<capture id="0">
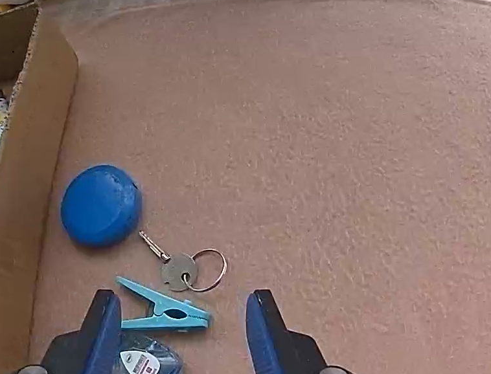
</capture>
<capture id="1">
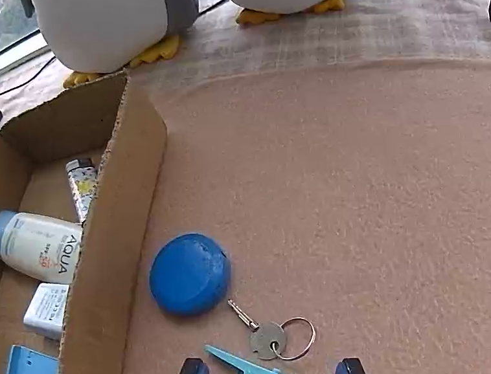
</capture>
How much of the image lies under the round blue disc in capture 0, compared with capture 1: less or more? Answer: more
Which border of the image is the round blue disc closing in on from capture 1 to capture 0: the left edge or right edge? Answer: left edge
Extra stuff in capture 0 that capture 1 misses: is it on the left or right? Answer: right
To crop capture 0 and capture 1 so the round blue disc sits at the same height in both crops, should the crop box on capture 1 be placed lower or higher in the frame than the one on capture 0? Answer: lower
